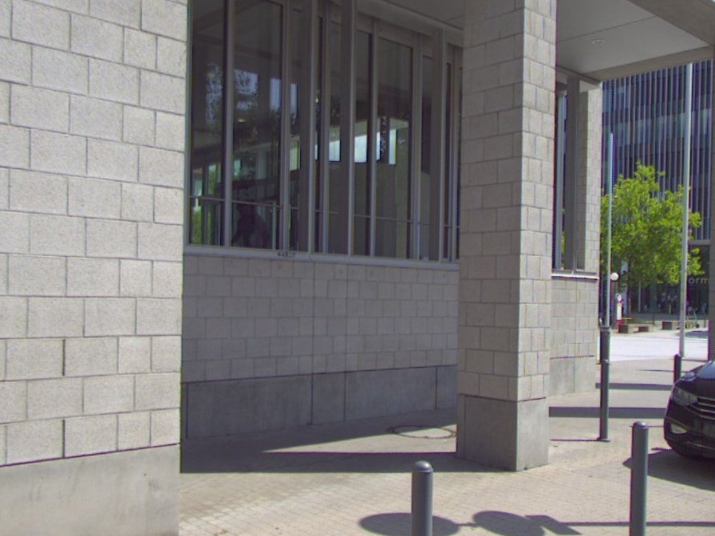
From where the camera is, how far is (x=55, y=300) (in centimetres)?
391

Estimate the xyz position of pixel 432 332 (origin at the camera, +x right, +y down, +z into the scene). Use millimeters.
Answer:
(922, 780, 9987)

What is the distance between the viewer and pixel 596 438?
330 inches

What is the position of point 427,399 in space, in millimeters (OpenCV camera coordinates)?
(854, 1577, 9868)

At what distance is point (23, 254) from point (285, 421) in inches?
191

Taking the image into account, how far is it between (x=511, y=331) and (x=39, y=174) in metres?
4.26

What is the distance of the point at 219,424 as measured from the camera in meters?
7.67

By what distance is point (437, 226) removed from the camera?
10173 mm

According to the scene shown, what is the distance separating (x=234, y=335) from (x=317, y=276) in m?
1.24

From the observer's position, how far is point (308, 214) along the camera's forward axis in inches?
337

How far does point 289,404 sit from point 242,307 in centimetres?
117

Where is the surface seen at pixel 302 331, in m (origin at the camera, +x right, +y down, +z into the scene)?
(-0.60, 0.66, 8.52)

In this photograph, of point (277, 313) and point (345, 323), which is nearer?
point (277, 313)

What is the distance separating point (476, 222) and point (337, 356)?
2.50m

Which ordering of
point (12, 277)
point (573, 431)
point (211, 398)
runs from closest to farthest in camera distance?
point (12, 277) < point (211, 398) < point (573, 431)

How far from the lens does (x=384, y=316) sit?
938cm

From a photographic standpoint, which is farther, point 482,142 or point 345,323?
point 345,323

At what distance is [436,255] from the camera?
1017 centimetres

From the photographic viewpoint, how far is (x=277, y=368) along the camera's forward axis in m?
8.20

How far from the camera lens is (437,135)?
10.2m

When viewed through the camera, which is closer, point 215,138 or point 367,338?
point 367,338

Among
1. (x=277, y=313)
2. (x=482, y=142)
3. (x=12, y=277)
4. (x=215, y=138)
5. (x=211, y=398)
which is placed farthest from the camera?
(x=215, y=138)

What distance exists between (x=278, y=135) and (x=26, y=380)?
568 centimetres
